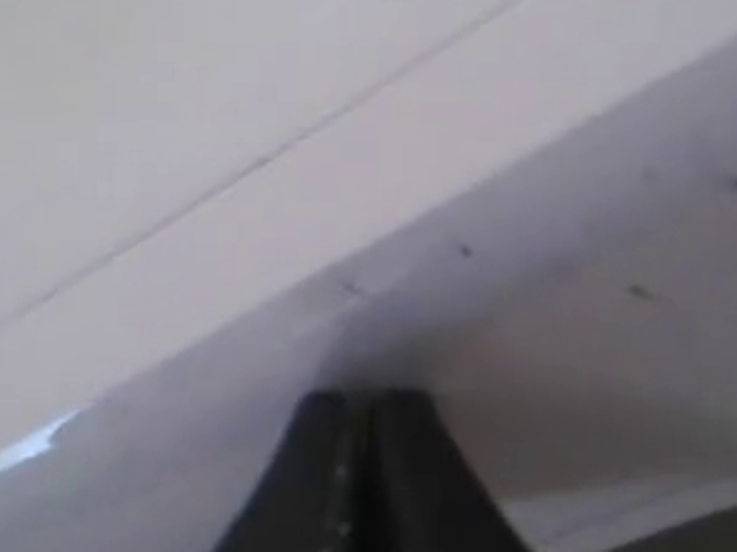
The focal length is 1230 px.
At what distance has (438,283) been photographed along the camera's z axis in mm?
109

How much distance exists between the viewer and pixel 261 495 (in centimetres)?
9.7

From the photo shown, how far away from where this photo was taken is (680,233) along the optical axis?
4.10 inches

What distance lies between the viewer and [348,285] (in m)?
0.11

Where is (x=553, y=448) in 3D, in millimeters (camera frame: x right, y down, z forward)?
(18, 17, 124)

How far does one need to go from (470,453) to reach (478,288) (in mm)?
23

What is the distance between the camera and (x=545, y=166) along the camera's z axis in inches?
3.93

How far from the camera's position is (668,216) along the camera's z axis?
0.10 metres

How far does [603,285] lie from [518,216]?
0.01 m

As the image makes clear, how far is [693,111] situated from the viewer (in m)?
0.10

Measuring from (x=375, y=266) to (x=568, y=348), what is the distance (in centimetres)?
2.0

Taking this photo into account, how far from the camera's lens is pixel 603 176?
100 millimetres

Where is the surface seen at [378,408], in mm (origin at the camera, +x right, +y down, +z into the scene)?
(1, 12, 113)

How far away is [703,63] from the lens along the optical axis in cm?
9.3

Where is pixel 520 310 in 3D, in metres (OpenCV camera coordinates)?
(0.014, 0.003, 0.111)
